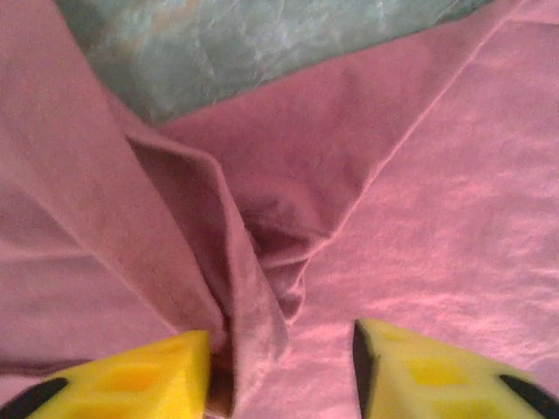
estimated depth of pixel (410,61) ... 113 mm
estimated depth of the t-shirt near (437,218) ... 137 mm
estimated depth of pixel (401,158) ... 125 mm
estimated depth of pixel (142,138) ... 102 mm
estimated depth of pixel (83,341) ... 130 mm
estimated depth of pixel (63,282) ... 120 mm
